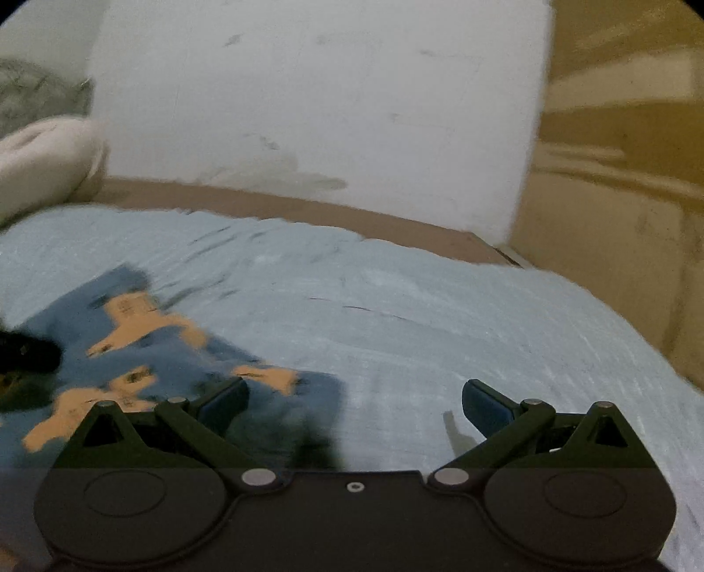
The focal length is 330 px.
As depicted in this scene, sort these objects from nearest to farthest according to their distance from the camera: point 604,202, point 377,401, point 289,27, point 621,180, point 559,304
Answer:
point 377,401 < point 559,304 < point 621,180 < point 604,202 < point 289,27

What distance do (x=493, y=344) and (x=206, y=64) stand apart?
5.219ft

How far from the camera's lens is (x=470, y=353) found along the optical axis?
274 mm

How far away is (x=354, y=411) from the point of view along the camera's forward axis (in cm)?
17.7

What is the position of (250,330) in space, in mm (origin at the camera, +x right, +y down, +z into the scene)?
(-81, 23, 242)

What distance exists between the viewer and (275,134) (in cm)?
122.5

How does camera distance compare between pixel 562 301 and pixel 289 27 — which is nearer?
pixel 562 301

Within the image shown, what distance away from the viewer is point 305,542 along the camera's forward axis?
39 millimetres

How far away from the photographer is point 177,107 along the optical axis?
1.17m

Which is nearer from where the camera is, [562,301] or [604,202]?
[562,301]

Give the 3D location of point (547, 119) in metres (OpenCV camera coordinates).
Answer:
(0.787, -0.746, 1.029)

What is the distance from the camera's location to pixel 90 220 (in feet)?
1.42

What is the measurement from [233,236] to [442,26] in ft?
4.31

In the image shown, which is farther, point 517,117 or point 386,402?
point 517,117

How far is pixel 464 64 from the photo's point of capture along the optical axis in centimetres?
105.5

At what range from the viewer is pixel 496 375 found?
25.0 cm

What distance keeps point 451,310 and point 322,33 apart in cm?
134.9

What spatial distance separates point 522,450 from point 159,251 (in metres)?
0.43

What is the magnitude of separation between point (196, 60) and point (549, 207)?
1.64m

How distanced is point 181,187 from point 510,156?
1.38 metres

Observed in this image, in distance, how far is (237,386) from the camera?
120mm

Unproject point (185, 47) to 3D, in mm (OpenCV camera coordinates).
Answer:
(-806, -1195, 1043)

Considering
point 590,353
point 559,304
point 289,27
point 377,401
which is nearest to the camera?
point 377,401
